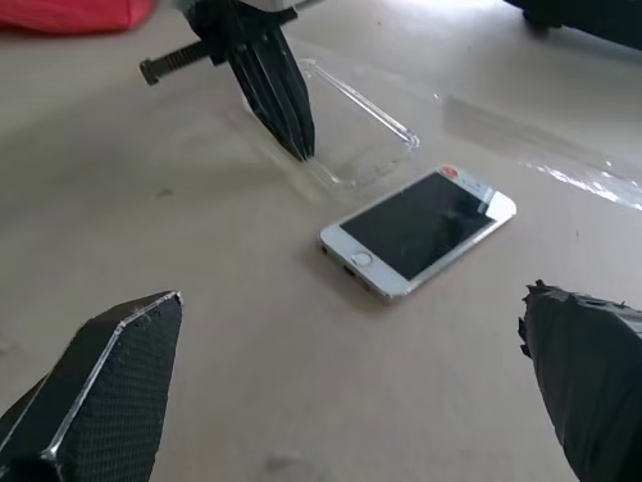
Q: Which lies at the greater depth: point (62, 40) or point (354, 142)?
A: point (62, 40)
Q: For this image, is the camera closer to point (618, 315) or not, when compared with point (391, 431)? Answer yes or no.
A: Yes.
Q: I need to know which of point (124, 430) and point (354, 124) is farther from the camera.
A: point (354, 124)
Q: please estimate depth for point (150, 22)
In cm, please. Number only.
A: 42.9
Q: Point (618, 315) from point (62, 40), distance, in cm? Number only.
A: 43.4
